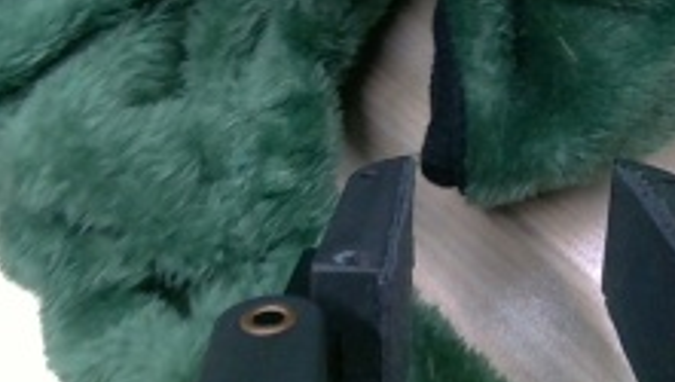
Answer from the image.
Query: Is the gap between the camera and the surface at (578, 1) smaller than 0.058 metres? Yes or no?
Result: no
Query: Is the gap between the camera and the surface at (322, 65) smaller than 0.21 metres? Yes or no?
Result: yes
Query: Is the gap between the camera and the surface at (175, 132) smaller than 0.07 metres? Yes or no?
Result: no
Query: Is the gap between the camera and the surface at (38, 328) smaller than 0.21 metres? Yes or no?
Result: yes
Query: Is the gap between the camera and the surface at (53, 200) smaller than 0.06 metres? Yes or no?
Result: no
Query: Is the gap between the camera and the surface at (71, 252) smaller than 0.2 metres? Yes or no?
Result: yes
